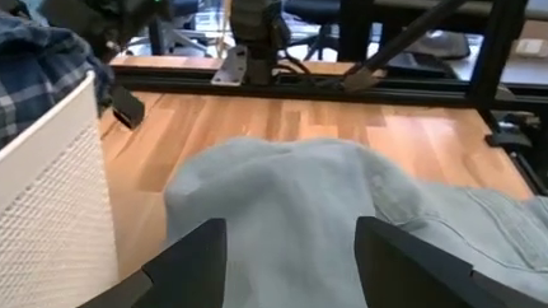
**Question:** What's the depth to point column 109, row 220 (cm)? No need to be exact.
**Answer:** approx. 30 centimetres

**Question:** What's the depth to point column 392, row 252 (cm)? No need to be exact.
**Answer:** approx. 8 centimetres

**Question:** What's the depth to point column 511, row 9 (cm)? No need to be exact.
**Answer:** approx. 62 centimetres

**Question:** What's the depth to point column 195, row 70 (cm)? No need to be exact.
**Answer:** approx. 79 centimetres

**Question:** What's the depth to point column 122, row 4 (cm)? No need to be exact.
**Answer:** approx. 38 centimetres

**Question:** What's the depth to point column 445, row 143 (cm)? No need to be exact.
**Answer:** approx. 61 centimetres

